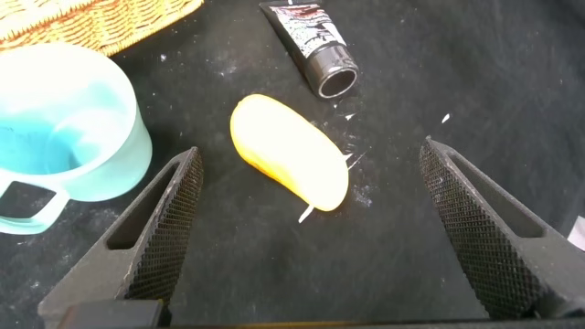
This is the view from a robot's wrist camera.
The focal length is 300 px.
Operator: Suppose this photo were printed on window glass so it reads correctly from indoors. Seen from outdoors, is the teal mug seen at (76, 145) to the right or left of the yellow mango seen at (287, 149)?
Robot: right
Operator: Which way should I push the yellow mango seen at (287, 149) to get it farther from the teal mug seen at (76, 145): right or left, from the camera's view?
Robot: right
